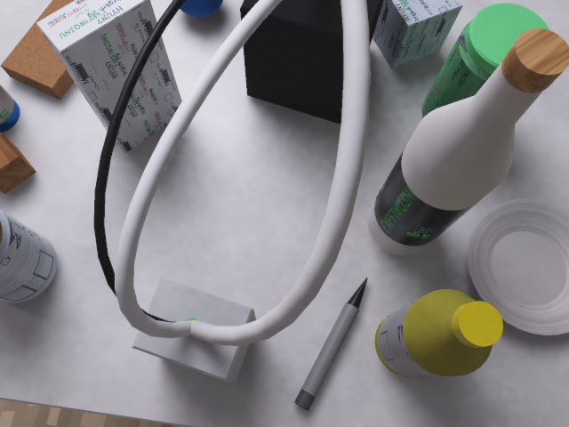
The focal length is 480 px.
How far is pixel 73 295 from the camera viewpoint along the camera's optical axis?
509 mm

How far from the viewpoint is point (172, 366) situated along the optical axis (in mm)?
489

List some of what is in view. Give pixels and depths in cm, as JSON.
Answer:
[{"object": "plate", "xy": [524, 264], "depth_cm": 52.9}, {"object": "bottle", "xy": [463, 149], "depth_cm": 33.1}, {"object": "box", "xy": [108, 59], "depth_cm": 43.1}]

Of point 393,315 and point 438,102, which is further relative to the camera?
point 438,102

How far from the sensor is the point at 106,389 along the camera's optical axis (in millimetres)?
480

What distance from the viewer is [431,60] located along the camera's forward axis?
2.026 ft

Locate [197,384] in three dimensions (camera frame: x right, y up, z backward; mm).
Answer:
(-87, -171, -484)

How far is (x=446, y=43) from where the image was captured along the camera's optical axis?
62.7 centimetres

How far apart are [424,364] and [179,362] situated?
19.3 cm

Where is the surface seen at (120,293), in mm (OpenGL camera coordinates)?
(-106, -51, -313)

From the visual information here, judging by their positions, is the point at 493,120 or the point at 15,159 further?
the point at 15,159

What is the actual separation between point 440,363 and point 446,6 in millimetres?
397

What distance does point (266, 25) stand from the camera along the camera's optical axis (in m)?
0.462

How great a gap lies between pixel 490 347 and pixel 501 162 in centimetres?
14.0

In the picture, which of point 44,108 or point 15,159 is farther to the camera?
point 44,108

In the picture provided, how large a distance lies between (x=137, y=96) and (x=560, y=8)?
56.6 cm

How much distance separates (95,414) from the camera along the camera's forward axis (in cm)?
108.9

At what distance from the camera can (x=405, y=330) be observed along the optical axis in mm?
387
